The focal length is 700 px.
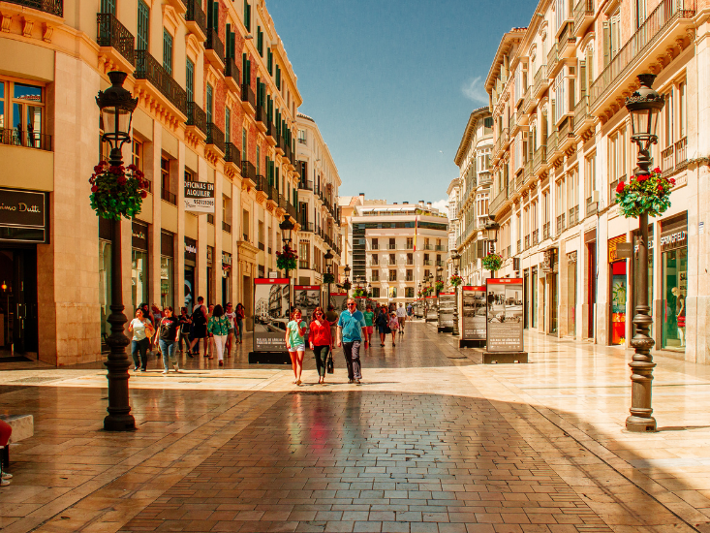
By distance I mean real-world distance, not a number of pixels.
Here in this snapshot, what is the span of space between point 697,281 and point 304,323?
1036 cm

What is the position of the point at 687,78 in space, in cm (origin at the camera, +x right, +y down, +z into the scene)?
(912, -518, 1876)

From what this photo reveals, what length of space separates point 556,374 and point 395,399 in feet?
18.0

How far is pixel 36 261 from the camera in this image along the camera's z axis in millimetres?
18789

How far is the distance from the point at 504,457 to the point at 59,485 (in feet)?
14.3

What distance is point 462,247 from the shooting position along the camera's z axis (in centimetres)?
7590

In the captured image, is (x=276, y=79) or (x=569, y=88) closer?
(x=569, y=88)

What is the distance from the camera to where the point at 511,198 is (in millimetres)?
47809

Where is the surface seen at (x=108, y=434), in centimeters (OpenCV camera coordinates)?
(-304, 207, 889)

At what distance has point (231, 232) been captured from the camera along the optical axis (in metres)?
36.9

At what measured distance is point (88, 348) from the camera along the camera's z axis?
19.1 metres

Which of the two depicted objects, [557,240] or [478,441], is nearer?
[478,441]

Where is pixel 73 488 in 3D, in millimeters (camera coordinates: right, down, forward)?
(-2464, 1950, 6336)

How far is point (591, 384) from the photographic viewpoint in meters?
13.8

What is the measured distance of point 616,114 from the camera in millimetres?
24880

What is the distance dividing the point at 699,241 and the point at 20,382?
16.2m

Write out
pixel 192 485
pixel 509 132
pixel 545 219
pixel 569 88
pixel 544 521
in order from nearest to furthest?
1. pixel 544 521
2. pixel 192 485
3. pixel 569 88
4. pixel 545 219
5. pixel 509 132

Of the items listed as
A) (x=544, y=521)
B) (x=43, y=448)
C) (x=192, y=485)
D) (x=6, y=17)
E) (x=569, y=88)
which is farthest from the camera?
(x=569, y=88)

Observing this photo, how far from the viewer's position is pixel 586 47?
2935 centimetres

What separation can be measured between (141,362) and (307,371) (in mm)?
3890

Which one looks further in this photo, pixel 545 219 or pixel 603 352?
pixel 545 219

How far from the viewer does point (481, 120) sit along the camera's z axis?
65.2 m

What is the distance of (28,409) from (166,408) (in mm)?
1977
